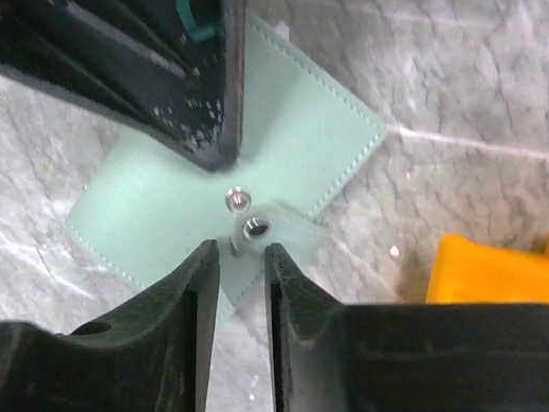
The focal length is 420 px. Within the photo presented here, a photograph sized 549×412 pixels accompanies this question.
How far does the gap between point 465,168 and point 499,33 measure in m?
0.051

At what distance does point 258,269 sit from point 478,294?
0.248 ft

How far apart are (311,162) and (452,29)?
0.236ft

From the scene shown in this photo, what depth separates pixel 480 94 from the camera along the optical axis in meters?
0.159

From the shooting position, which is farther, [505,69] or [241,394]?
[241,394]

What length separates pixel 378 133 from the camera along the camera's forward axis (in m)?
0.147

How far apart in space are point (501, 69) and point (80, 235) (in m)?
0.171

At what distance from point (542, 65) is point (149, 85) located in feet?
0.466

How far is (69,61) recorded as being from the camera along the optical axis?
10.0cm

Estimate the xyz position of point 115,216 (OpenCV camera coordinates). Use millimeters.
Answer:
(-59, 4, 153)

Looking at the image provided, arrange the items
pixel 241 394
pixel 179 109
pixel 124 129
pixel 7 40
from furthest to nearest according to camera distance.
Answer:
pixel 241 394, pixel 124 129, pixel 179 109, pixel 7 40

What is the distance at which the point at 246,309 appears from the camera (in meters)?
0.183

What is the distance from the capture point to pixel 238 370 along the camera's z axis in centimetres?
19.2

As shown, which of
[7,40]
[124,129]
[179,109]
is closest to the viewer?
[7,40]

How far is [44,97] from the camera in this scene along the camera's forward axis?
0.158 meters

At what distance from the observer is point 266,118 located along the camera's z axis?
5.50 inches

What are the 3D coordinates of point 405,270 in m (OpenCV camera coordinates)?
(0.055, 0.027, 0.179)

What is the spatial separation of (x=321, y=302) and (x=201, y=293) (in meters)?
0.044

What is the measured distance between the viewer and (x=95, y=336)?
0.068m

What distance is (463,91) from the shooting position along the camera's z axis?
0.158m

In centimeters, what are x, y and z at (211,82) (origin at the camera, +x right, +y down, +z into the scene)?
(-1.7, -3.3, 11.1)

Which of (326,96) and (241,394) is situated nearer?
(326,96)
